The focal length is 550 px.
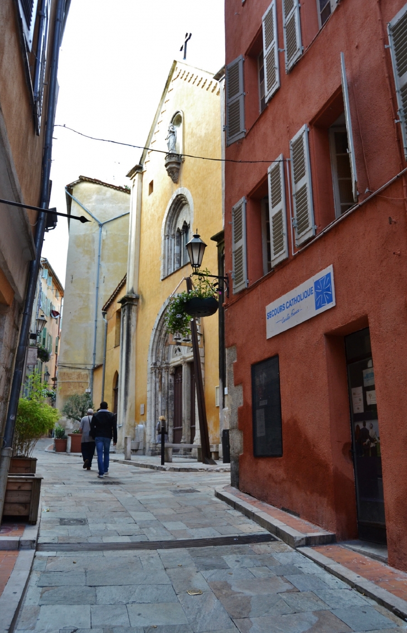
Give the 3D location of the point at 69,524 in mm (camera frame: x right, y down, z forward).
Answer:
(-1486, 2317, 6117)

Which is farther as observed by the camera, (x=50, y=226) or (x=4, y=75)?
(x=50, y=226)

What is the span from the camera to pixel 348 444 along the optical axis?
5.73m

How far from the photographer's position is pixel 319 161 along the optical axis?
6.62m

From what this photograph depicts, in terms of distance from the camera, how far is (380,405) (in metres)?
4.88

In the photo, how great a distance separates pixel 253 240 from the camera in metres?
8.57

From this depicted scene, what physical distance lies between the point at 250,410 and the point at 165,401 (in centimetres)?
1258

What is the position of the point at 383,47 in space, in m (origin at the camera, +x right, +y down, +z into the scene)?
(1.74, -2.60, 5.33)

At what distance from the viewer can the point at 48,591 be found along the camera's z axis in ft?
13.3

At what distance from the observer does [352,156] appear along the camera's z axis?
5406 mm

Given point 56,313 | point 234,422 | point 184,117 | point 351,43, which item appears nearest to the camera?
point 351,43

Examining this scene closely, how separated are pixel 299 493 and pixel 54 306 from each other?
51.7m

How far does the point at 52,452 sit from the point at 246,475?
18.4 meters

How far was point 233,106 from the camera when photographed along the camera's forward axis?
9.61 metres

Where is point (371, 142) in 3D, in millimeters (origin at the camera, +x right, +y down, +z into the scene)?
(1631, -1690, 5332)

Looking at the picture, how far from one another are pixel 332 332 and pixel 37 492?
11.7 ft

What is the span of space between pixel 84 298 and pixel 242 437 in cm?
2604

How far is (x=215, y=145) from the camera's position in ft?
60.6

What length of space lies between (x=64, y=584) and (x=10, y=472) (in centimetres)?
337

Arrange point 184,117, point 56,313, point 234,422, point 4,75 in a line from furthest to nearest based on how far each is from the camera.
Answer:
point 56,313 → point 184,117 → point 234,422 → point 4,75

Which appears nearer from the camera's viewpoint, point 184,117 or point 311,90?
point 311,90

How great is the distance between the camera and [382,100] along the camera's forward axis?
17.3 feet

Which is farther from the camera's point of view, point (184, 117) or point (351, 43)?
point (184, 117)
